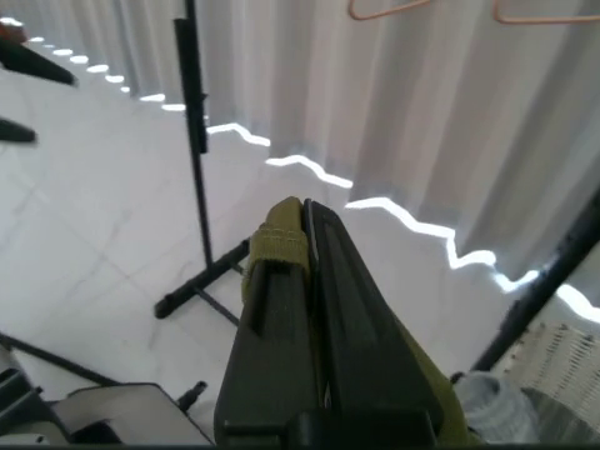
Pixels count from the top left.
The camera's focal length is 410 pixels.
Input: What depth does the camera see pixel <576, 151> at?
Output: 1.02 m.
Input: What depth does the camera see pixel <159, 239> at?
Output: 1.32 m.
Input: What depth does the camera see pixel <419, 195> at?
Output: 1.38 m.
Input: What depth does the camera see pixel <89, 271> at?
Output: 1.19 m.
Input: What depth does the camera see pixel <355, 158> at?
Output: 1.47 m.
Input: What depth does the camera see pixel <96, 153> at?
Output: 1.65 m.
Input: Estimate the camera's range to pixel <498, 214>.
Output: 1.21 m.
